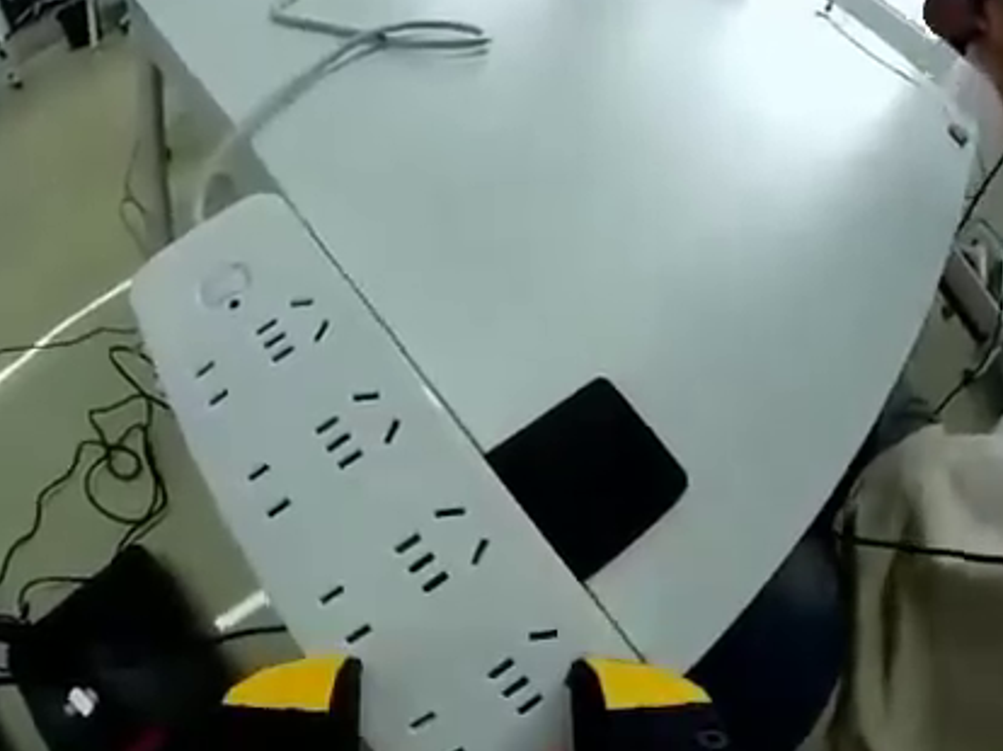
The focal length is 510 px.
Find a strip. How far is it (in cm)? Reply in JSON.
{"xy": [350, 500], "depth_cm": 13.8}
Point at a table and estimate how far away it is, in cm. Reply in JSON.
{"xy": [665, 161], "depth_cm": 23.6}
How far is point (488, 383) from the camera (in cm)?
17.0
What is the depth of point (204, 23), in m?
0.290
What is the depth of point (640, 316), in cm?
18.8
